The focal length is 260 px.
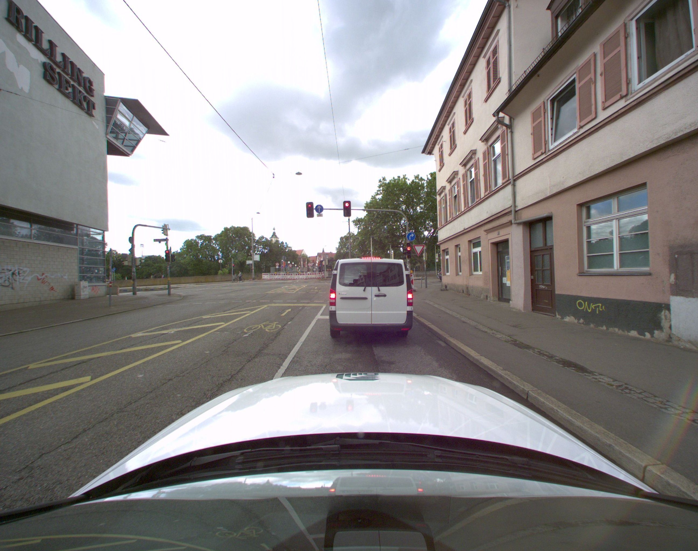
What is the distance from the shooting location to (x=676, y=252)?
15.6 ft

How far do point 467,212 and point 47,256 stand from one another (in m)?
23.5

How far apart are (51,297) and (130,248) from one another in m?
6.90

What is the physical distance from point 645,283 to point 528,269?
3.73 meters

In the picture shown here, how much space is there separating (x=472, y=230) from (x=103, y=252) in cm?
2518

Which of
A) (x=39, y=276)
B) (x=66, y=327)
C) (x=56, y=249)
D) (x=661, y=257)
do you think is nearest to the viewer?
(x=661, y=257)

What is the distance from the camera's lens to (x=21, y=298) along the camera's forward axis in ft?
43.7

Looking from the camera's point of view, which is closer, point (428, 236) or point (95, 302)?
point (95, 302)

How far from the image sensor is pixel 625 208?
6.95 m

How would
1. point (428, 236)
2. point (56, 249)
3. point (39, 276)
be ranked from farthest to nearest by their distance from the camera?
point (428, 236), point (56, 249), point (39, 276)

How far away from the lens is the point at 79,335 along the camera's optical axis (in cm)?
700

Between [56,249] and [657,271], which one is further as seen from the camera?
[56,249]

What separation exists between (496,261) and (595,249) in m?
4.67

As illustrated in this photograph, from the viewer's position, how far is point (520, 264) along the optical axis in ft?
30.0

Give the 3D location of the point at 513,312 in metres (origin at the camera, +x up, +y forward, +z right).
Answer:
(-1.27, 8.82, 5.40)

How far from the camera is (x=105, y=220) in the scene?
58.9 feet

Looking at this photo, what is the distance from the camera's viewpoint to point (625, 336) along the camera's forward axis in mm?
5413

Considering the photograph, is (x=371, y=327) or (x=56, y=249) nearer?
(x=371, y=327)

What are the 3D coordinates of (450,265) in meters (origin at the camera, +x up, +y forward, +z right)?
(0.52, 17.10, 6.33)

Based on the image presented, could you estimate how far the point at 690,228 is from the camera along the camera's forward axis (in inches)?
179

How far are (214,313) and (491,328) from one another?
9388mm

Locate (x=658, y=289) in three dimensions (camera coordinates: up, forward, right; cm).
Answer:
(-30, 504, 588)

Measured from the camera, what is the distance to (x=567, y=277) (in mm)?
7194
